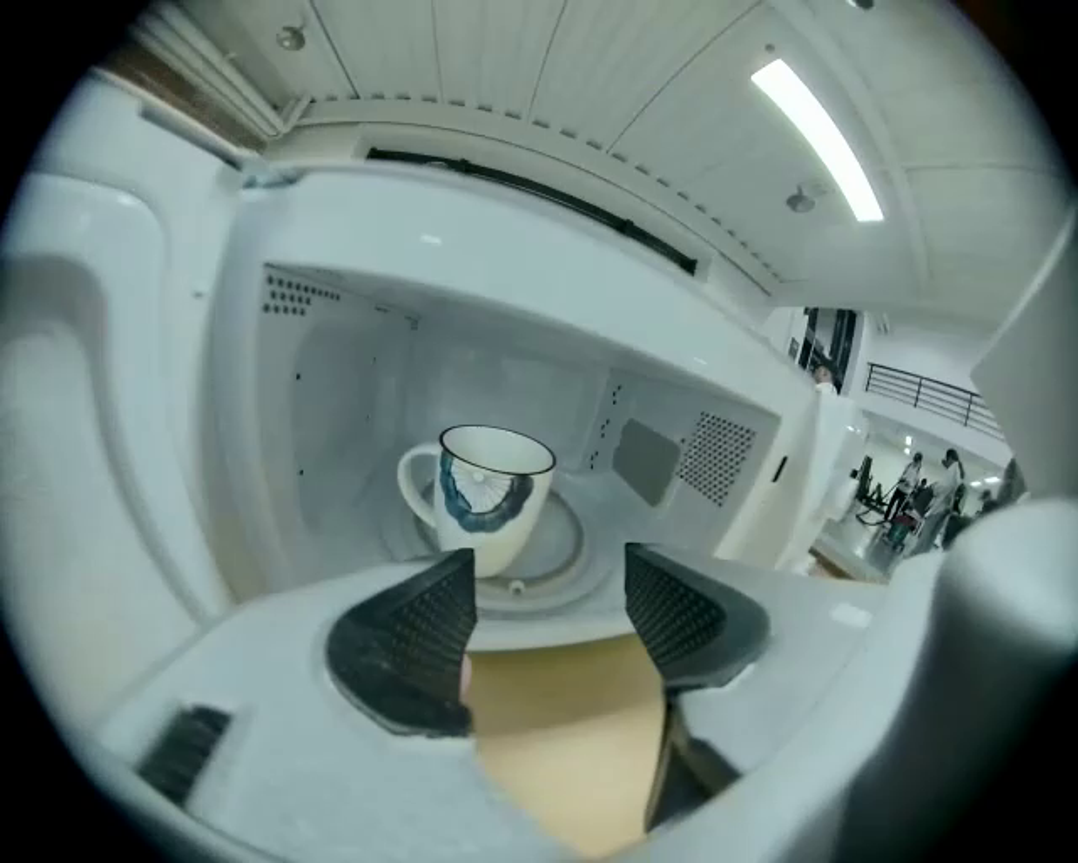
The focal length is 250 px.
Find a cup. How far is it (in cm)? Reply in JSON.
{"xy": [492, 474], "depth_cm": 13.4}
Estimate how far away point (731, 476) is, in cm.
17.2
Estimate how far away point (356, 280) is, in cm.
7.8
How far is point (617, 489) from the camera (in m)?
0.317
